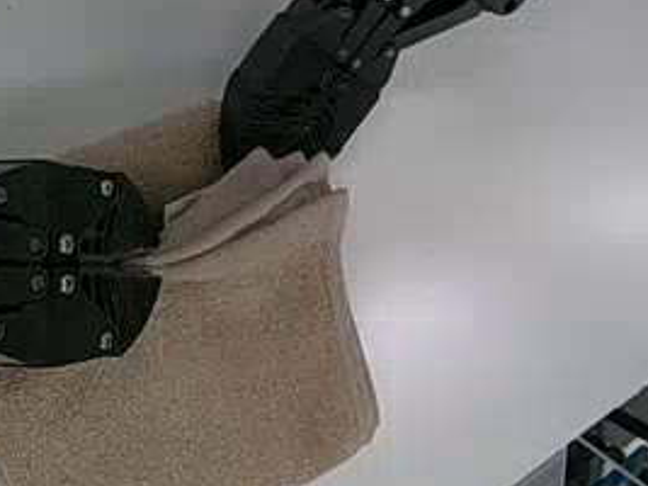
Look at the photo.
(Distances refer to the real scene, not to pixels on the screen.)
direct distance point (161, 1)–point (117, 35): 2.5 centimetres
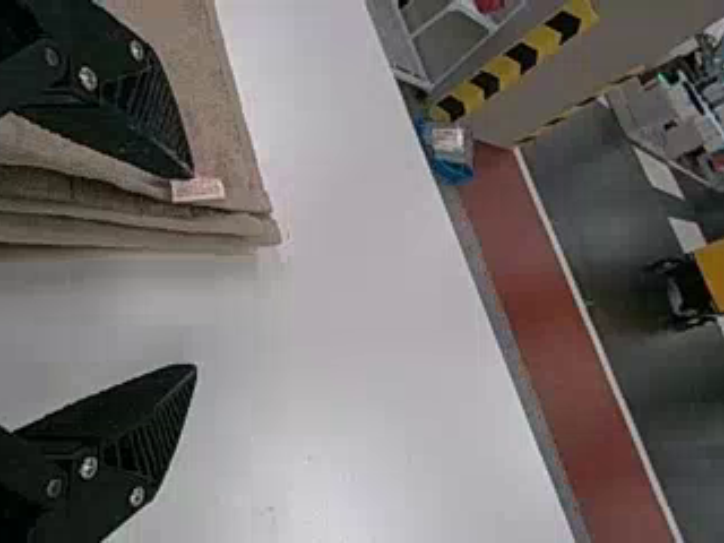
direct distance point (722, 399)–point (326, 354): 524.4 centimetres
